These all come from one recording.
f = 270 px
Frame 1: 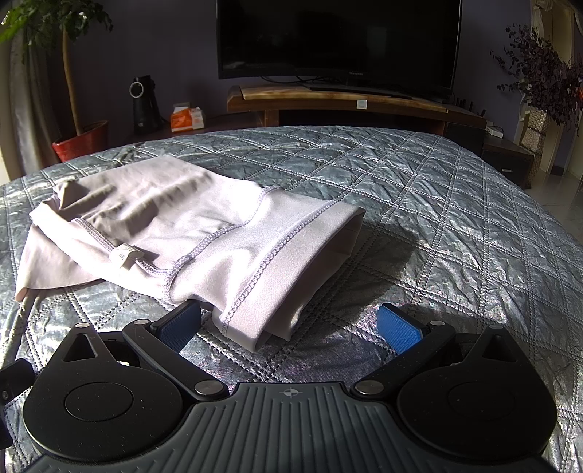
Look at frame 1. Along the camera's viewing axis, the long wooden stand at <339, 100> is 32 inches out.
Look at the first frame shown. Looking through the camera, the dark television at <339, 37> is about 31 inches away.
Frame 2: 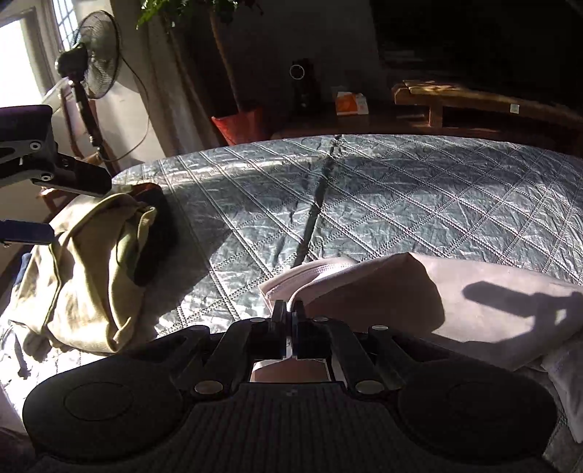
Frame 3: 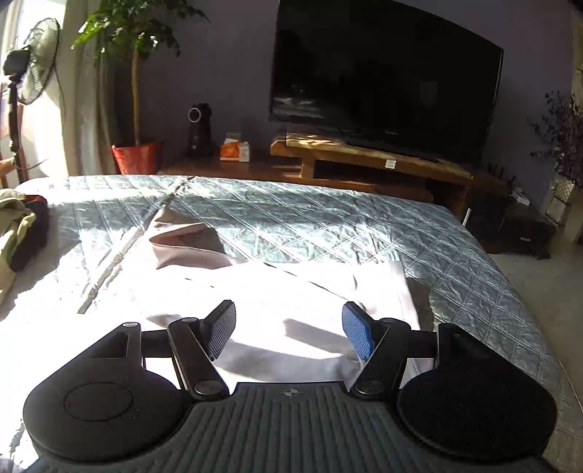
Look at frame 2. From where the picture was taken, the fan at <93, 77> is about 30 inches away.
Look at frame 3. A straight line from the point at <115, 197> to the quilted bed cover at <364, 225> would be 19 inches long.
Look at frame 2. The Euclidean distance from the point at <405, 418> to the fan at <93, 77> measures 53 inches.
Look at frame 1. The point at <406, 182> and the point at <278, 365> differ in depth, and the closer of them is the point at <278, 365>.
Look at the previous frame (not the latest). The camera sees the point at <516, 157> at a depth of 13 inches.
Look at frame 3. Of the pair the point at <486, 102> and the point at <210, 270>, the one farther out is the point at <486, 102>.
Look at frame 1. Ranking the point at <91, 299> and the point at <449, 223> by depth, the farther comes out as the point at <449, 223>.
